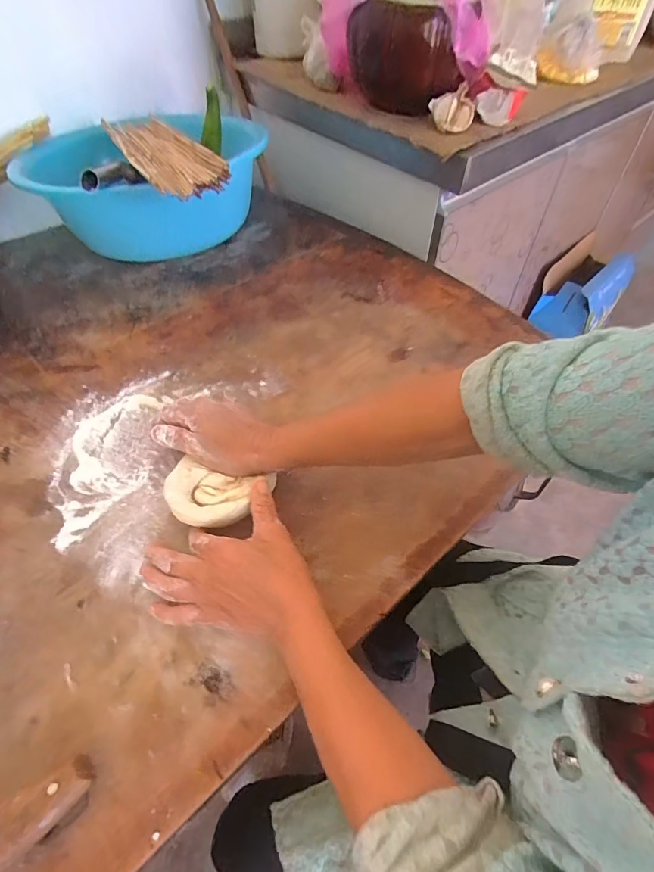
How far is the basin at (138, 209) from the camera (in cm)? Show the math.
Opposite edges: (8, 166), (267, 146)
Physical size ≈ 46.0 cm
Size in pixels = sqrt((267 - 8)^2 + (166 - 146)^2) = 260 px
Focal length ≈ 440 px
Distance from the camera = focal length * physical size / size in pixels = 440 * 46.0 / 260 = 77.8 cm
